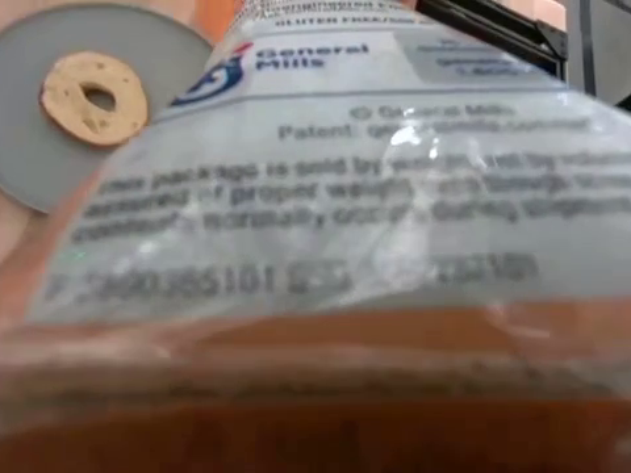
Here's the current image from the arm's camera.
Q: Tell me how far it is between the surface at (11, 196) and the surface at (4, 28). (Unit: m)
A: 0.193
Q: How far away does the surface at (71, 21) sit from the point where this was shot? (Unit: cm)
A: 46.8
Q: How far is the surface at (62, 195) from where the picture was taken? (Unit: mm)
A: 398
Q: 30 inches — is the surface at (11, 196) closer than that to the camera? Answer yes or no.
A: Yes
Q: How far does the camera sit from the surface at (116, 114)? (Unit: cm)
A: 42.6
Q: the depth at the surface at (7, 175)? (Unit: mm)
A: 391
